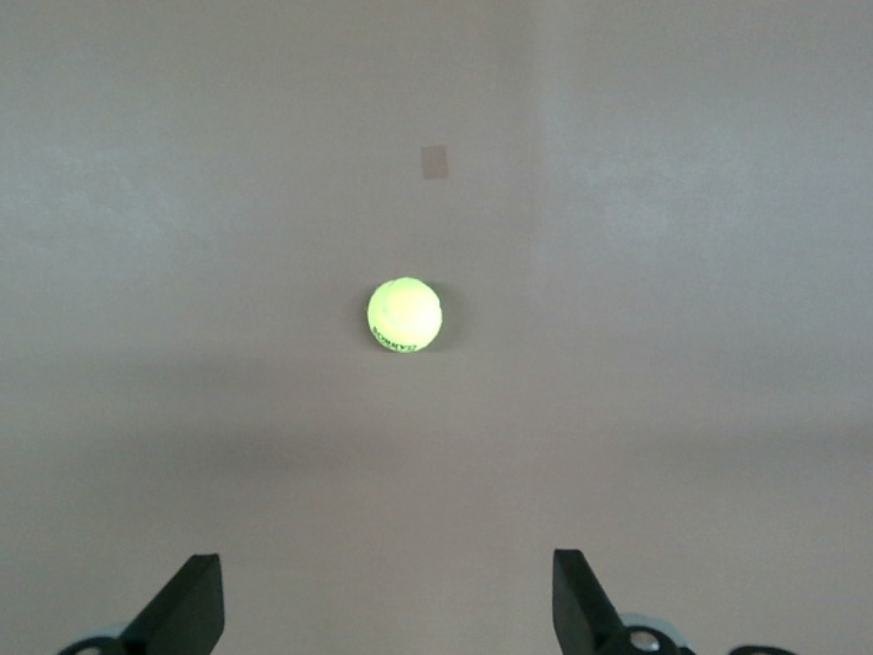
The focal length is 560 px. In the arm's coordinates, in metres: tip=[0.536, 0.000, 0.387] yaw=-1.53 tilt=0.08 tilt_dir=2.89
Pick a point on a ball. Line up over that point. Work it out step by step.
Ball: pixel (403, 310)
Going straight down, the gripper lands at: (425, 351)
Offset right in the picture ≈ -0.016 m
Offset up in the picture ≈ 0.046 m
Picture right, in the arm's axes = (cos(yaw), sin(yaw)) = (cos(-1.53), sin(-1.53)) = (0.041, -0.999)
Picture up, in the arm's axes = (-sin(yaw), cos(yaw)) = (0.999, 0.041)
Move = offset right · picture right + offset up · picture up = -0.016 · (0.041, -0.999) + 0.046 · (0.999, 0.041) = (0.045, 0.018) m
Target = tip + move = (0.536, 0.000) + (0.045, 0.018) = (0.581, 0.018) m
Distance to move = √(0.045² + 0.018²) = 0.048 m
Lined up before the move (within 0.02 m)? 0.048 ≥ 0.02, so no
